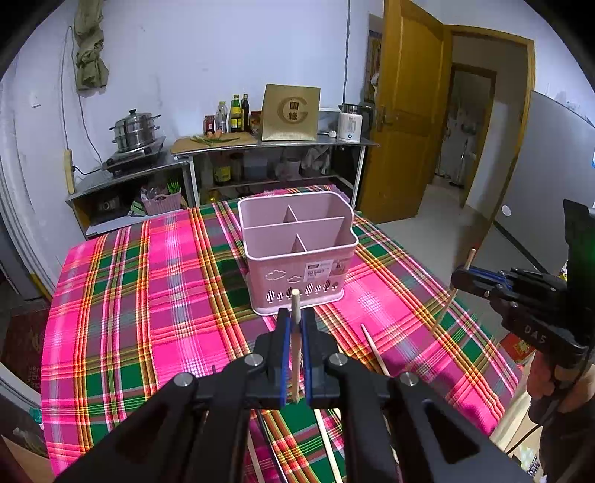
<question>Which is at less depth: the plaid-covered desk located at (112,297) or the pink basket located at (298,256)?</question>
<answer>The pink basket is closest.</answer>
<question>i need the depth for pixel (328,129)
Report lengths in cm.</question>
<answer>That's 133.2cm.</answer>
<question>Distance of pixel (442,211) from the lens, in cm?</question>
<answer>It's about 224.7cm away.</answer>
<question>Camera distance of pixel (334,368), in cm?</question>
<answer>The depth is 7.3cm.</answer>
<question>Compute the depth difference, pixel (455,131) minus pixel (289,234). Report lengths in cm.</question>
<answer>It's 228.8cm farther away.</answer>
<question>Find the distance between pixel (277,196) and the camera. Report lengths in cm.</question>
<answer>31.7cm from the camera.</answer>
